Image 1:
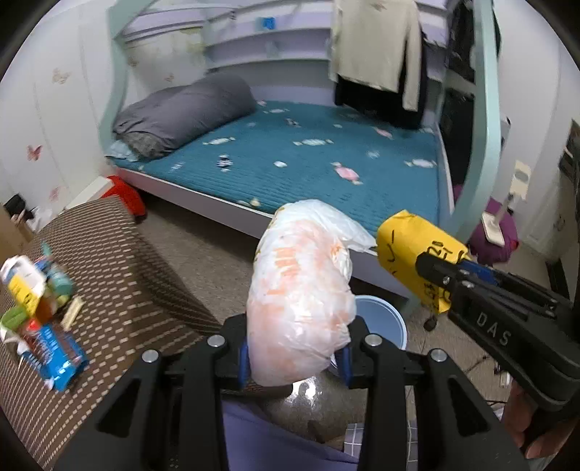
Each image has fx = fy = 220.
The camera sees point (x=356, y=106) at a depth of 112 cm.
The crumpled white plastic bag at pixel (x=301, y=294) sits 8 cm from the camera.
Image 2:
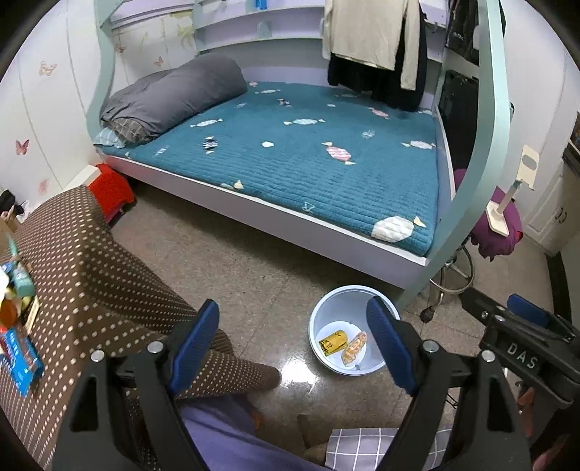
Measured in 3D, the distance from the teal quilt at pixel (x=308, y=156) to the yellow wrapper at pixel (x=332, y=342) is 62 cm.
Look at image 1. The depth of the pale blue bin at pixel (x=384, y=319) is 62 cm.
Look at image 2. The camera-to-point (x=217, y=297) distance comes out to 85 cm.
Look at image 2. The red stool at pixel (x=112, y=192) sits 102 cm from the camera.
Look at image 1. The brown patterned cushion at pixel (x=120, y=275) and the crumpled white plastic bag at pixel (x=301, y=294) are 21 cm apart.
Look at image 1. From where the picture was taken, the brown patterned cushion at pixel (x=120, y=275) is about 18 cm away.
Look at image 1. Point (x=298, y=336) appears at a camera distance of 7 cm.
